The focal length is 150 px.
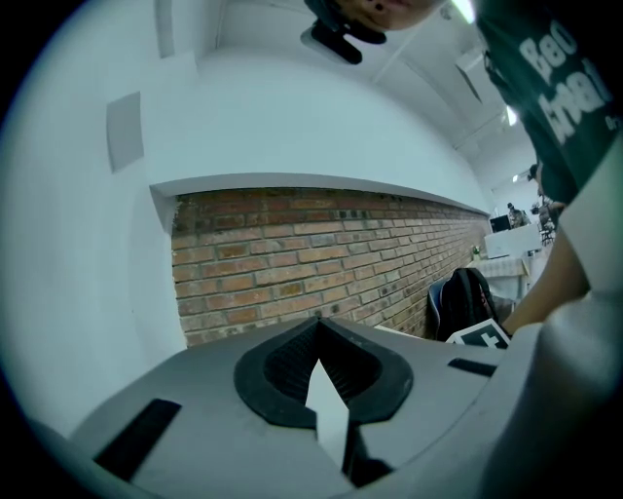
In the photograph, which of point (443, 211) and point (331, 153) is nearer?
point (331, 153)

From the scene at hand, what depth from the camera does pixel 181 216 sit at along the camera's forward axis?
1.551 ft

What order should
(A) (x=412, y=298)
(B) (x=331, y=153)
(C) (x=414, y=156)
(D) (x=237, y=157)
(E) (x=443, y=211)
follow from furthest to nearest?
(E) (x=443, y=211), (C) (x=414, y=156), (A) (x=412, y=298), (B) (x=331, y=153), (D) (x=237, y=157)

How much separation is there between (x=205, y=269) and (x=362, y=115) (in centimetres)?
127.6

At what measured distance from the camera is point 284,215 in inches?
24.15

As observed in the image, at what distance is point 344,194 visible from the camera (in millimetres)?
747

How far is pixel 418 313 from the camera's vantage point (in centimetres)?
75.2

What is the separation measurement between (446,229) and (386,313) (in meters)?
1.100

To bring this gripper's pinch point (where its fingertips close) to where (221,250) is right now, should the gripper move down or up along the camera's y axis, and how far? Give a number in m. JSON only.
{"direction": "up", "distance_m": 0.036}

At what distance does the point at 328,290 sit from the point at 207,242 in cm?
51.9

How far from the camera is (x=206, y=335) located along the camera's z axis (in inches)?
16.32

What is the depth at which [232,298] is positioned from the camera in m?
0.476

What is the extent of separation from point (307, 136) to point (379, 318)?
0.921 meters

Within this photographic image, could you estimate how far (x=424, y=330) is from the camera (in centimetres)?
74.9

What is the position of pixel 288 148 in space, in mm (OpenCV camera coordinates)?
(-93, -389, 518)

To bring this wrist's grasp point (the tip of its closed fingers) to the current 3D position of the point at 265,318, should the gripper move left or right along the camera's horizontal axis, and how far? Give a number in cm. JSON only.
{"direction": "left", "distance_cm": 18.0}

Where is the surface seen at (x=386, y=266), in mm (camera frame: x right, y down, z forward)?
(403, 109, 738)

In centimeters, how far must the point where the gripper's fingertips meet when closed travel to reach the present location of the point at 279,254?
48.0

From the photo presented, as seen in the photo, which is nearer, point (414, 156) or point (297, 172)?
point (297, 172)

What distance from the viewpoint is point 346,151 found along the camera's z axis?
0.624 m

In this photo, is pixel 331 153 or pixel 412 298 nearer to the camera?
pixel 331 153

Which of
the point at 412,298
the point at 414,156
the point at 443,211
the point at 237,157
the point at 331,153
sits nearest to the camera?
the point at 237,157

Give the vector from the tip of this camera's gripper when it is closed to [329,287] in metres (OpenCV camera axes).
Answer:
(0.066, 0.119, 0.496)

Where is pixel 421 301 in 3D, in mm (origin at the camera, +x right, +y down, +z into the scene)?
(704, 355, 783)

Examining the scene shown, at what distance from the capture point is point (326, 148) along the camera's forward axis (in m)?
0.584

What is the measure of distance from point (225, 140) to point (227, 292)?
0.569 meters

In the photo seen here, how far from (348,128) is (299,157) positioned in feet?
1.440
